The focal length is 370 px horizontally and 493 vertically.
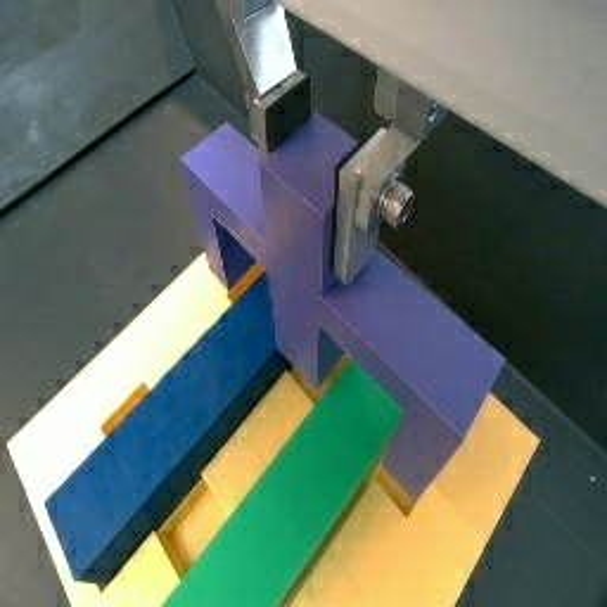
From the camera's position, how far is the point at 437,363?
13.5 cm

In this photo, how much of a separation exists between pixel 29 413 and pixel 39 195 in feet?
0.63

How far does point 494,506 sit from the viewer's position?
0.659 ft

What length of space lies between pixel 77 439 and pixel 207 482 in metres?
0.09

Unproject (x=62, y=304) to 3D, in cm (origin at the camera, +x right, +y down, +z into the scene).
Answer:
(-21.2, 0.1, 33.3)

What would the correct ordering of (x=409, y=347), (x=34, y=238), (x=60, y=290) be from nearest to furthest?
(x=409, y=347), (x=60, y=290), (x=34, y=238)

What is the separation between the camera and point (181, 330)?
0.26 meters

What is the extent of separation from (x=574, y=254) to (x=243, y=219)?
20.2 cm

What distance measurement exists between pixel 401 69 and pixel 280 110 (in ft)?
0.21

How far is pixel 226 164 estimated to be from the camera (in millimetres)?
186

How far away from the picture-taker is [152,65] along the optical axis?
1.437 ft

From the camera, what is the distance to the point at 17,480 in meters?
0.27

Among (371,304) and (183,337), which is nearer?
(371,304)

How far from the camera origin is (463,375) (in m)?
0.13

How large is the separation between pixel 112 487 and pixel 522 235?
0.890 feet

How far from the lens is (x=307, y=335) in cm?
17.6

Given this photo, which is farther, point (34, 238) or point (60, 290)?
point (34, 238)

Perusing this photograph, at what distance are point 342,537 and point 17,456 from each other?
19.9cm

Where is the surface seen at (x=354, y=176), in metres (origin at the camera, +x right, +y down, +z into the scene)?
(0.017, -0.028, 0.110)

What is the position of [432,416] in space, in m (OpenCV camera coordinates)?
(0.048, 0.030, 0.130)

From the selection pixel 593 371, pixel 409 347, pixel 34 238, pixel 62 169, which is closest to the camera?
pixel 409 347

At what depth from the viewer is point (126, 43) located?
0.42 meters

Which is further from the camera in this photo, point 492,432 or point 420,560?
point 492,432
